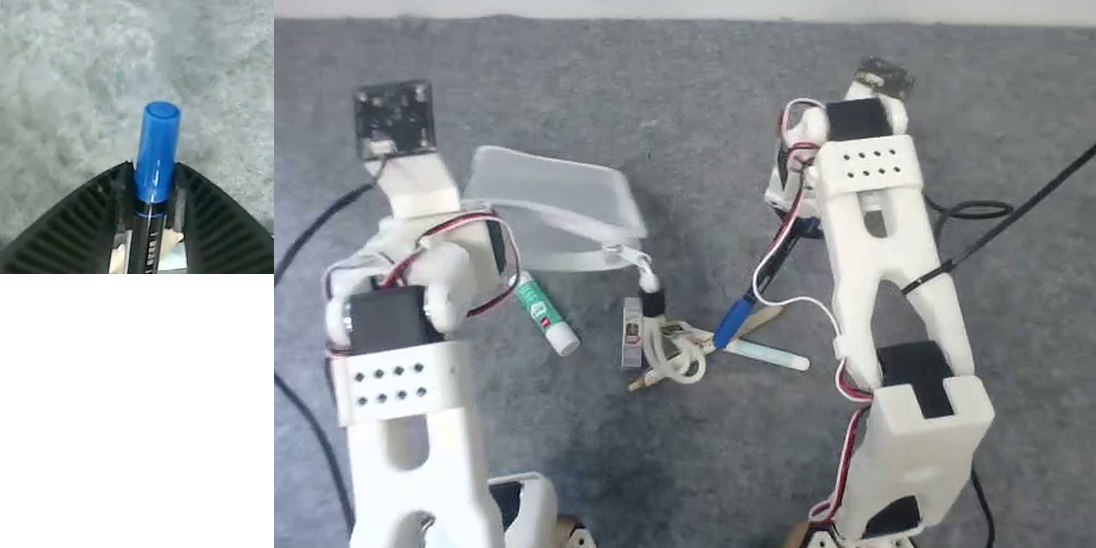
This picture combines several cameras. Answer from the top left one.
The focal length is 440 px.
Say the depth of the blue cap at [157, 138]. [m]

0.120 m

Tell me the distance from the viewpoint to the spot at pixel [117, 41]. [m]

0.193 m

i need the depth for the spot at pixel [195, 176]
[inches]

4.9 in

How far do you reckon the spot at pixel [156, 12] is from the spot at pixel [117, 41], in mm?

21 mm

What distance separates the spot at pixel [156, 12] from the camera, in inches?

7.3 in

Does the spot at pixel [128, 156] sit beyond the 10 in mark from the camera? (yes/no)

no

